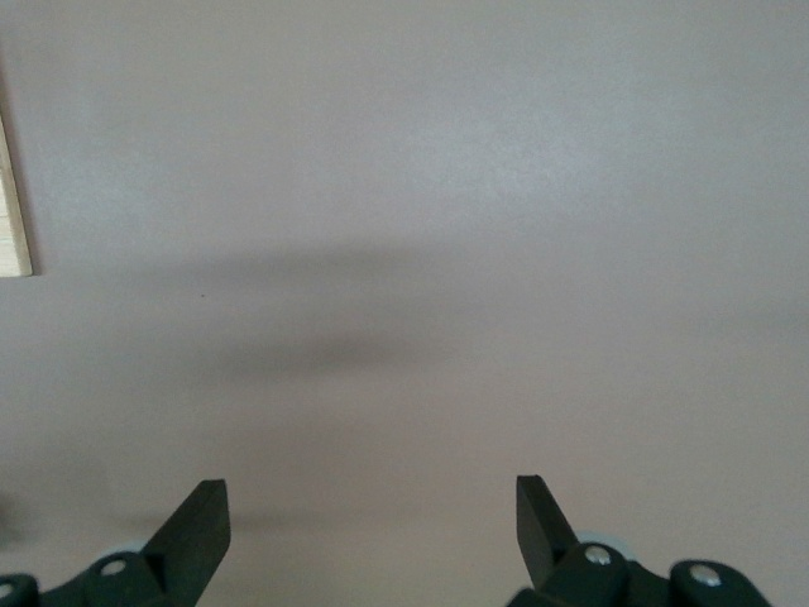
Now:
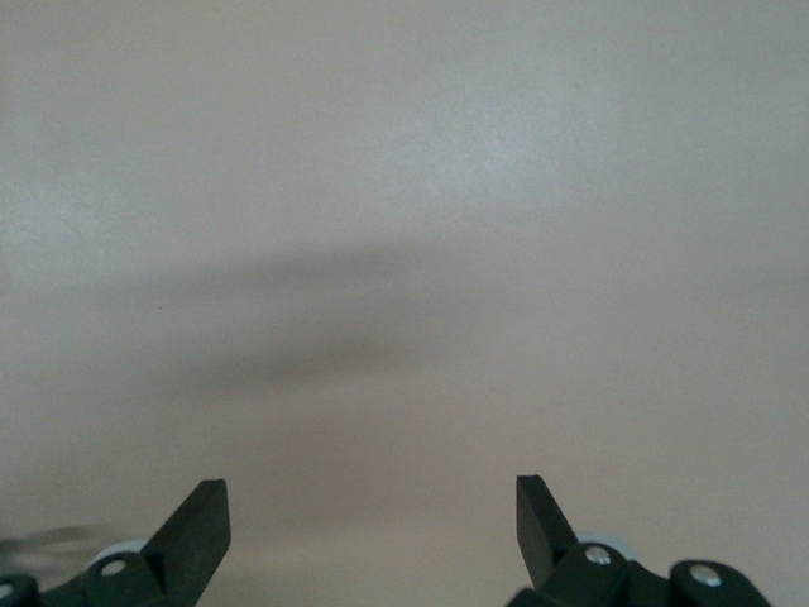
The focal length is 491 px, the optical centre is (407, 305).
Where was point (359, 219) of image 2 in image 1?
[413, 219]
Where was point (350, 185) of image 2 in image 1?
[407, 184]
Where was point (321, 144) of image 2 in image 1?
[381, 140]
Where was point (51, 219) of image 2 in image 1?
[102, 198]
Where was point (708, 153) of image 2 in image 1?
[782, 175]
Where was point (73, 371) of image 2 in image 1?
[111, 353]
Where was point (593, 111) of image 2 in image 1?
[664, 124]
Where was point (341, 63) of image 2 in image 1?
[409, 59]
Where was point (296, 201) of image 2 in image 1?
[350, 197]
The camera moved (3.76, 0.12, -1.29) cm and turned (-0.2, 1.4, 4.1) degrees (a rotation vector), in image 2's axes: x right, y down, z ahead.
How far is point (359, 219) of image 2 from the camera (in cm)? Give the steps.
Match in image 1: (413, 219)
Lens distortion: small
Corrected for the turn = (413, 219) rotated by (0.2, -1.4, -4.1) degrees = (395, 217)
Shift in x = 395 − 359 = 36 px
Pixels from centre = 395 − 407 = -12 px
Depth = (focal length × move right − pixels from centre × move ahead) ÷ shift = (491 × 3.76 − (-12) × (-1.29)) ÷ 36 = (1846.16 − 15.48) ÷ 36 = 1830.68 ÷ 36 = 50.9 cm
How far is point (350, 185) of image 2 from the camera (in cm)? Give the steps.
Match in image 1: (407, 184)
Lens distortion: small
Corrected for the turn = (407, 184) rotated by (0.2, -1.4, -4.1) degrees = (386, 183)
Shift in x = 386 − 350 = 36 px
Pixels from centre = 386 − 407 = -21 px
Depth = (focal length × move right − pixels from centre × move ahead) ÷ shift = (491 × 3.76 − (-21) × (-1.29)) ÷ 36 = (1846.16 − 27.09) ÷ 36 = 1819.07 ÷ 36 = 50.5 cm
